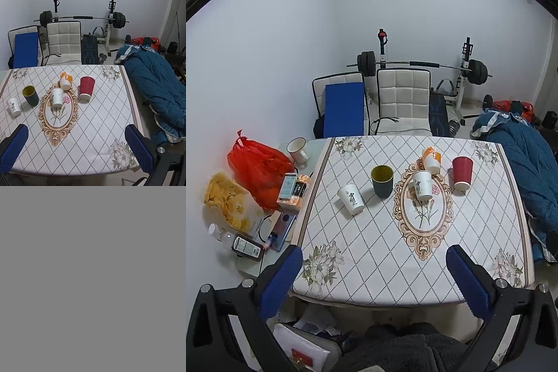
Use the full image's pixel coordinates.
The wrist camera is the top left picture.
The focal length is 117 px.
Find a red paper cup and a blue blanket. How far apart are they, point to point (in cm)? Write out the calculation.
Red paper cup: pixel (86, 87), depth: about 62.8 cm
Blue blanket: pixel (162, 92), depth: about 105.8 cm
Difference in the image plane: about 92.3 cm
Depth difference = 105.8 - 62.8 = 43.0 cm
Straight-line distance = sqrt(difference in the image plane^2 + depth difference^2) = sqrt(92.3^2 + 43.0^2) = 101.8 cm
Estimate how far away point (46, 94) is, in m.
0.68
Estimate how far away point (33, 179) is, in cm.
89.5
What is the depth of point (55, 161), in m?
0.46
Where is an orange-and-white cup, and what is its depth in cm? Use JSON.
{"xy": [66, 80], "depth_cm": 65.8}
